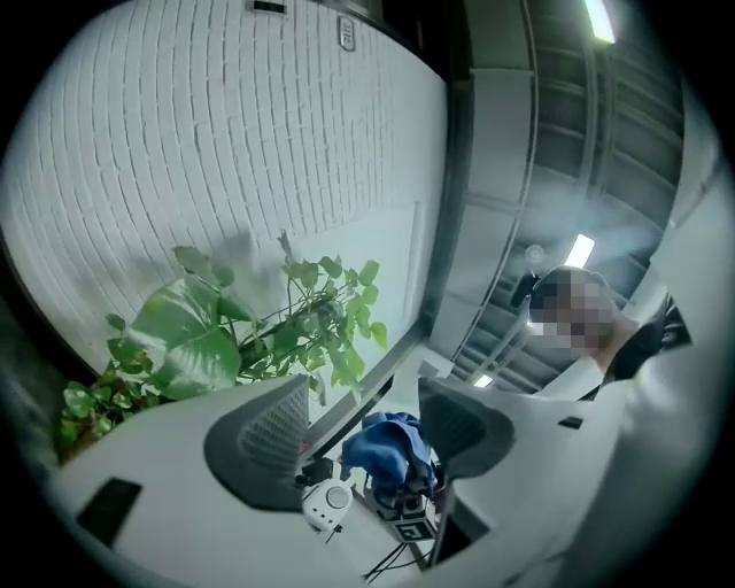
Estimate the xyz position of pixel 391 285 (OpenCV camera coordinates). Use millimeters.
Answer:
(267, -104, 2103)

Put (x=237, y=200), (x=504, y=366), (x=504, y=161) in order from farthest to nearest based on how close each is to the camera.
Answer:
1. (x=504, y=366)
2. (x=504, y=161)
3. (x=237, y=200)

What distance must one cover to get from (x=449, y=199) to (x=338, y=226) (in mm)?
1800

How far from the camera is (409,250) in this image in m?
2.13

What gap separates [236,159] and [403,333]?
10.741 feet

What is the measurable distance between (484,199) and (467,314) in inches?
67.16

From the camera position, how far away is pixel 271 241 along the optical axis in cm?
85.8

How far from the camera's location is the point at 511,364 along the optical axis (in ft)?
8.82

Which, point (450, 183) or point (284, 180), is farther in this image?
point (450, 183)

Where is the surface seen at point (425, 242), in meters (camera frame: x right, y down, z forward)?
(0.811, -0.738, 2.378)

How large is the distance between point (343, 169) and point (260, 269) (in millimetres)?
831

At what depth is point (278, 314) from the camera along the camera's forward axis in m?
1.04

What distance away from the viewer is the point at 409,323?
3199 mm

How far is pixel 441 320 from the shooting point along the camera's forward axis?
299.0 cm

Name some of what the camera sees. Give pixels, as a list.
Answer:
- distant cloth (388, 448)
- plant (219, 333)

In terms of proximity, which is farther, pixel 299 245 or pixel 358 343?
pixel 358 343

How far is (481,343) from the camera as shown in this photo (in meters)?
2.93

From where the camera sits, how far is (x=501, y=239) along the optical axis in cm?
167.0
